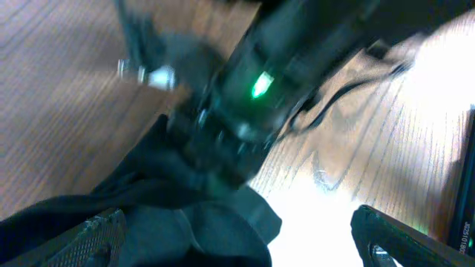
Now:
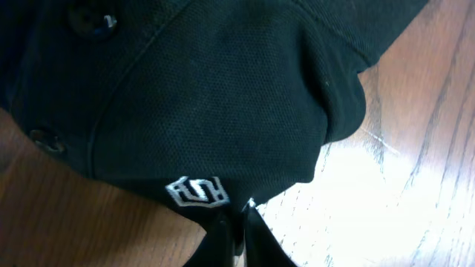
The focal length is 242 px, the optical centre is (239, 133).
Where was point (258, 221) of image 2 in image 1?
on the gripper
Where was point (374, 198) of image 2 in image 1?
out of view
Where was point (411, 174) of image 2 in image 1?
out of view
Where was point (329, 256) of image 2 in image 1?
out of view
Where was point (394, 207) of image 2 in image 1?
out of view
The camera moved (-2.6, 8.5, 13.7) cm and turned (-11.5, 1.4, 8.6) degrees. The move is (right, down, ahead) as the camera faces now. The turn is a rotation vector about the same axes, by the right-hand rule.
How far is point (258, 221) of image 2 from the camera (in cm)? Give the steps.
Match in image 1: it moves with the camera, so can't triangulate
Depth ≈ 7.9 cm
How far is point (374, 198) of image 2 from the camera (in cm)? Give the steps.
Match in image 1: out of view, so can't triangulate
Depth ≈ 16.1 cm
